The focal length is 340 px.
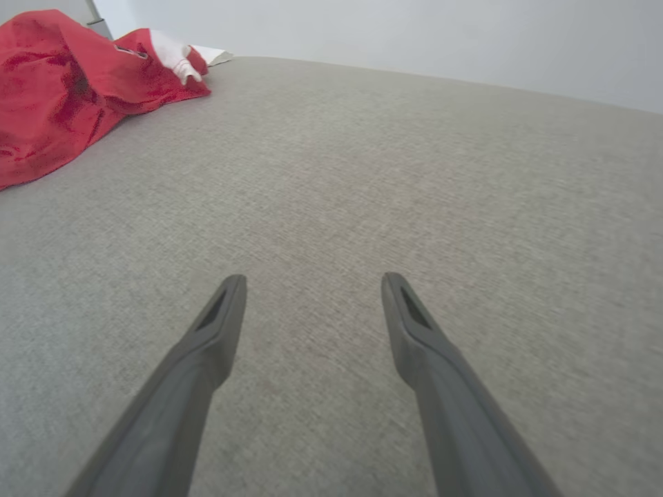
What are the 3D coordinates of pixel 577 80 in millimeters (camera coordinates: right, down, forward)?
(286, -196, 402)

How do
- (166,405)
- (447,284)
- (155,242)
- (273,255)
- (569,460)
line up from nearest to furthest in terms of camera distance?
(166,405), (569,460), (447,284), (273,255), (155,242)

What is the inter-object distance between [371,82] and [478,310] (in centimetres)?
24.9

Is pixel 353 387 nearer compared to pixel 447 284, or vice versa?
pixel 353 387

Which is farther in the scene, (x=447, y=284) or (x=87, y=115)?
(x=87, y=115)

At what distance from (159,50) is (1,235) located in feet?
0.683

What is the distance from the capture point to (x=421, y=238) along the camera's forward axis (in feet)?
0.495

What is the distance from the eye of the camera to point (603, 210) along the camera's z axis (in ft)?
0.495

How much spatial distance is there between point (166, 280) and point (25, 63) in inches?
11.30

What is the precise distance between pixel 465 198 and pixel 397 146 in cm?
6.3

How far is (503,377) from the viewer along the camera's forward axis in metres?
0.104

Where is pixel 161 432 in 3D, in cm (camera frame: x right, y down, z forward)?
(-3.2, 3.4, 5.9)

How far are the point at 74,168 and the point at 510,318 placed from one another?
31.5 cm

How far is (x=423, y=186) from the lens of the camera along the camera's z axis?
7.00 inches

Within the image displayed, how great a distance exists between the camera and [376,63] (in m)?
0.550

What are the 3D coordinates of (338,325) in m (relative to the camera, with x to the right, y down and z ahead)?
(0.003, 0.029, 0.126)

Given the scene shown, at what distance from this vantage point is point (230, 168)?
0.716 feet

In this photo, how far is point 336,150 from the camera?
216 mm

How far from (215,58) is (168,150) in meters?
0.272

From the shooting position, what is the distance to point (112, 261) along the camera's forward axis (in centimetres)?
17.4

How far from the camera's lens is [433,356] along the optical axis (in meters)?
0.079

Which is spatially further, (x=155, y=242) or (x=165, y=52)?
(x=165, y=52)

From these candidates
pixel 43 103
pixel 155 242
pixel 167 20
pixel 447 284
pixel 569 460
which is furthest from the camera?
pixel 167 20
